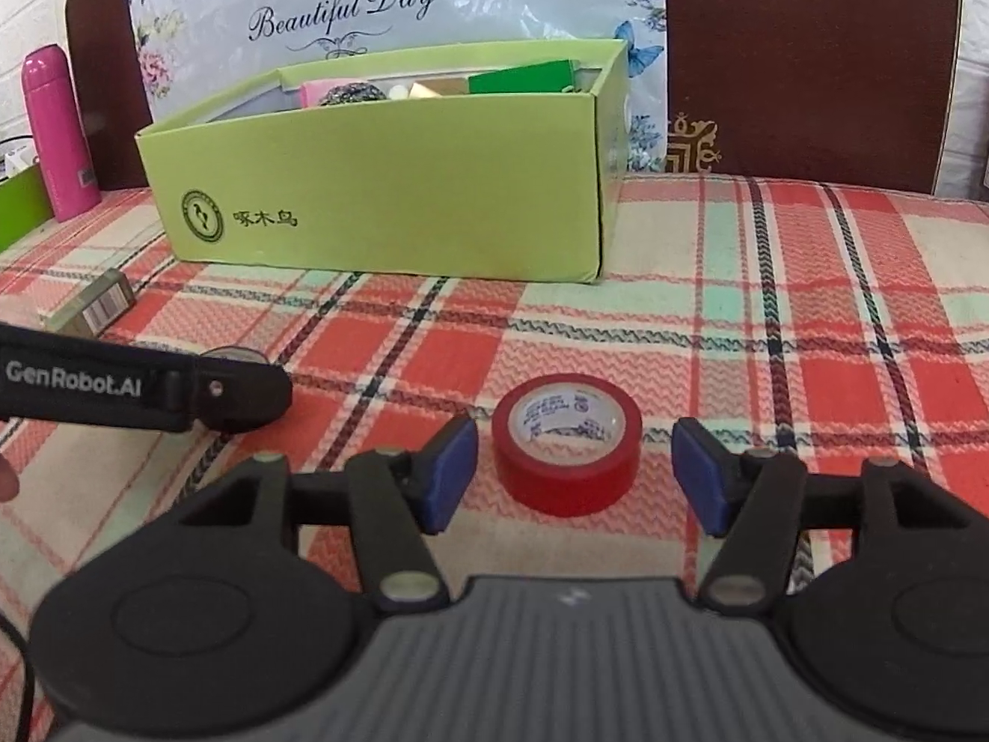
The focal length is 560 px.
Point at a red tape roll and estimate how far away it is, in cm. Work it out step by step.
Position in the image: (564, 433)
Opposite edges: (493, 445), (640, 445)
Size in pixels = 640 - 493 = 147 px
Actual size: about 4.2 cm
Depth = focal length * actual size / size in pixels = 560 * 4.2 / 147 = 16.0 cm
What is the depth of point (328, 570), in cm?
12.9
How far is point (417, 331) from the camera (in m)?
0.232
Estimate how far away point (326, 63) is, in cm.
36.7
